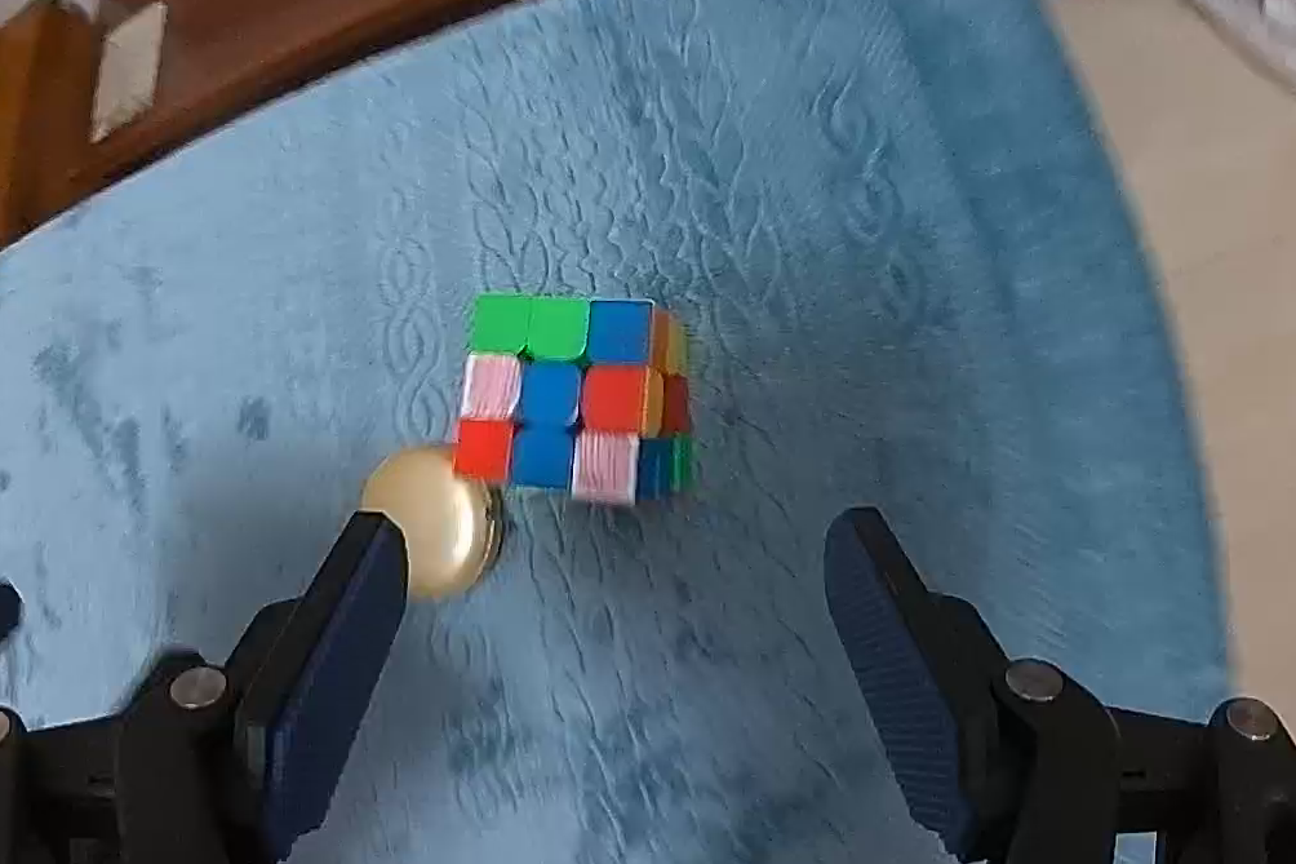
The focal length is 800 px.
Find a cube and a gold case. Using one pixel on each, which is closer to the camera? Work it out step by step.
Cube: at (563, 401), depth ≈ 21.3 cm
Gold case: at (434, 523), depth ≈ 25.6 cm
Compare the depths: 21.3 < 25.6
Closer: cube
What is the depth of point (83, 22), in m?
0.901
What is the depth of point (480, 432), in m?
0.218
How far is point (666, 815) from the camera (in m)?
0.226
